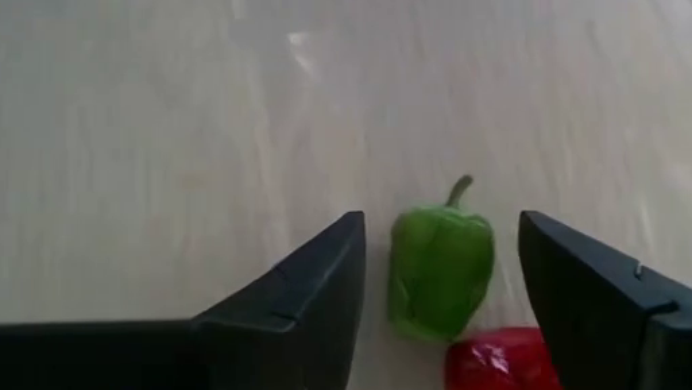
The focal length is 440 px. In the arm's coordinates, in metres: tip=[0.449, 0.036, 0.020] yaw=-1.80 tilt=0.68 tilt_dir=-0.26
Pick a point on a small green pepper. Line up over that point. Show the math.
Small green pepper: pixel (440, 269)
Spot straight below the gripper: (451, 229)
Error right in the image ≈ -0.003 m
Error up in the image ≈ -0.009 m
Image right, in the arm's axes = (cos(yaw), sin(yaw)) = (cos(-1.80), sin(-1.80)) = (-0.227, -0.974)
Image up, in the arm's axes = (-sin(yaw), cos(yaw)) = (0.974, -0.227)
Move = error right · image right + error up · image up = -0.003 · (-0.227, -0.974) + (-0.009) · (0.974, -0.227) = (-0.008, 0.005) m
New position = tip + move = (0.449, 0.036) + (-0.008, 0.005) = (0.441, 0.041) m
Distance to move = √((-0.008)² + 0.005²) = 0.009 m
Already lined up (within 0.02 m)? 0.009 < 0.02, so yes
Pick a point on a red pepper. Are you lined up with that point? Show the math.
Red pepper: pixel (503, 363)
Spot straight below the gripper: (451, 229)
Error right in the image ≈ 0.011 m
Error up in the image ≈ -0.031 m
Image right, in the arm's axes = (cos(yaw), sin(yaw)) = (cos(-1.80), sin(-1.80)) = (-0.227, -0.974)
Image up, in the arm's axes = (-sin(yaw), cos(yaw)) = (0.974, -0.227)
Move = error right · image right + error up · image up = 0.011 · (-0.227, -0.974) + (-0.031) · (0.974, -0.227) = (-0.033, -0.004) m
New position = tip + move = (0.449, 0.036) + (-0.033, -0.004) = (0.416, 0.032) m
Distance to move = √((-0.033)² + (-0.004)²) = 0.033 m
Lined up (within 0.02 m)? 0.033 ≥ 0.02, so no
